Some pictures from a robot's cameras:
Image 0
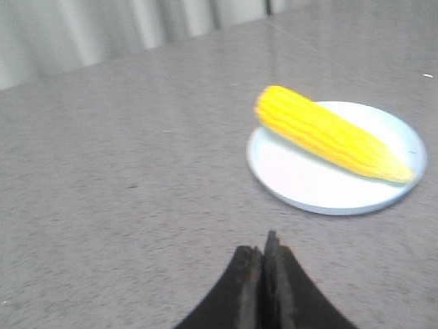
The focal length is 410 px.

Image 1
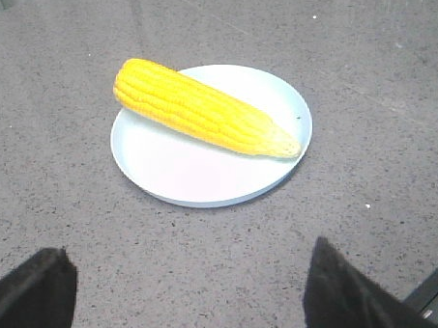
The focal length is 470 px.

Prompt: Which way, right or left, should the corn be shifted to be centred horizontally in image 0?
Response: left

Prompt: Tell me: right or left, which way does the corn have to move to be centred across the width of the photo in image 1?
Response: right

